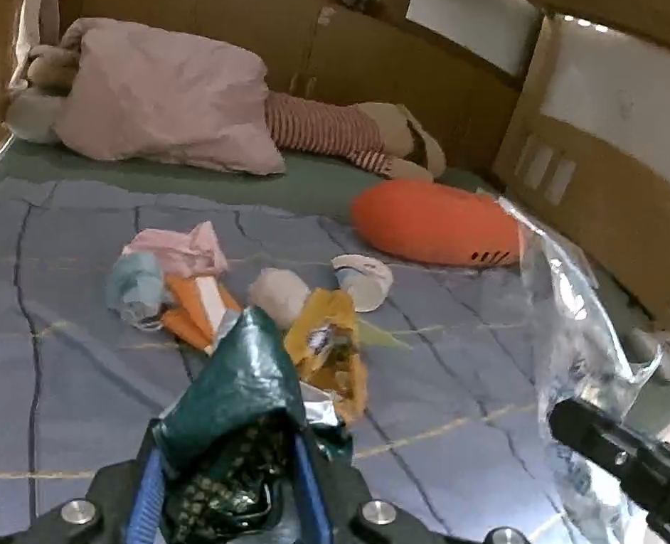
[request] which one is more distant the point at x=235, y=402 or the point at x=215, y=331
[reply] the point at x=215, y=331
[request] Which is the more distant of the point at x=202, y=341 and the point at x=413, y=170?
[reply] the point at x=413, y=170
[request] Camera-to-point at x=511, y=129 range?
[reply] about 74.7 inches
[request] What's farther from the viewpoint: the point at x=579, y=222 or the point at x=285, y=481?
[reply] the point at x=579, y=222
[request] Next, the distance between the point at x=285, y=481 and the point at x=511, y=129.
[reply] about 83.6 inches
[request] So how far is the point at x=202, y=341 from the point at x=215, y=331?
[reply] about 0.6 inches
